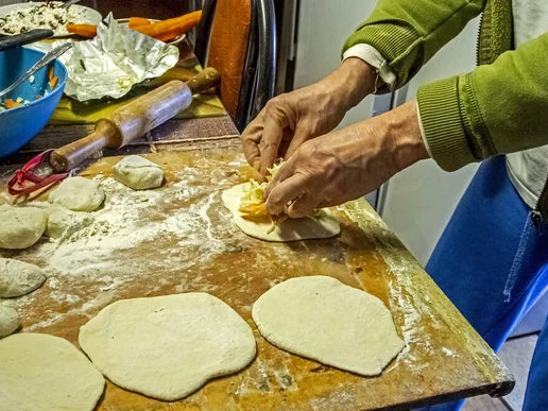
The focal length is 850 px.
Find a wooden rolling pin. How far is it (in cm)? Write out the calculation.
Location: (135, 119)
Edges: (52, 166), (218, 72)
Apparent size = sqrt((218 - 52)**2 + (166 - 72)**2) = 191 px
Actual size ~ 27.5 cm
Distance from the camera = focal length * actual size / apparent size = 850 * 27.5 / 191 = 122.4 cm
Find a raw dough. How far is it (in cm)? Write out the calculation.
Location: (168, 342)
Edges: (81, 346), (253, 340)
Apparent size = sqrt((253 - 81)**2 + (346 - 340)**2) = 172 px
Actual size ~ 18.2 cm
Distance from the camera = focal length * actual size / apparent size = 850 * 18.2 / 172 = 89.9 cm
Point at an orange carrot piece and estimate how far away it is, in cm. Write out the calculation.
Location: (171, 23)
Edges: (133, 29), (200, 17)
Apparent size = sqrt((200 - 133)**2 + (29 - 17)**2) = 68 px
Actual size ~ 12.5 cm
Distance from the camera = focal length * actual size / apparent size = 850 * 12.5 / 68 = 156.2 cm
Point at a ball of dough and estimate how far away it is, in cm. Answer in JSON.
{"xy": [10, 276], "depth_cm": 94.2}
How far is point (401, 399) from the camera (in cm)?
84.8
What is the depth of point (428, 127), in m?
0.929
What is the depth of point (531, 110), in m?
0.885
